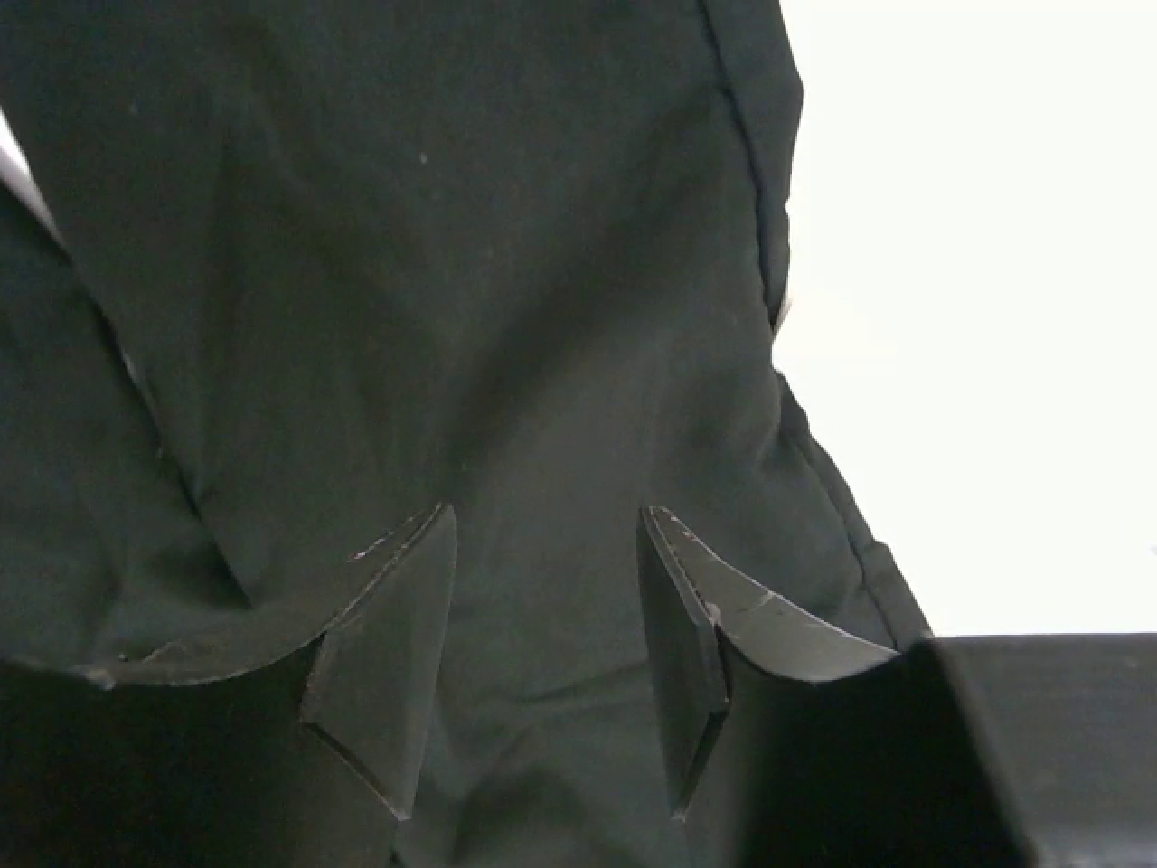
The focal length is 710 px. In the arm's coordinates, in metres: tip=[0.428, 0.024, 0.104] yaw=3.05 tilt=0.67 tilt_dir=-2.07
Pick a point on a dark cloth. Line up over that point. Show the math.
Dark cloth: pixel (411, 254)
Going straight down, the gripper lands at: (484, 423)
Gap right in the image: about -0.019 m
Gap up in the image: about 0.052 m
Image right, in the arm's axes = (cos(yaw), sin(yaw)) = (cos(3.05), sin(3.05)) = (-0.996, 0.091)
Image up, in the arm's axes = (-sin(yaw), cos(yaw)) = (-0.091, -0.996)
Move = gap right * image right + gap up * image up = -0.019 * (-0.996, 0.091) + 0.052 * (-0.091, -0.996) = (0.014, -0.054) m
New position = tip + move = (0.428, 0.024) + (0.014, -0.054) = (0.442, -0.030) m
Length of the move = sqrt(0.014^2 + (-0.054)^2) = 0.056 m
Lined up before moving (within 0.02 m)? 0.056 >= 0.02, so no
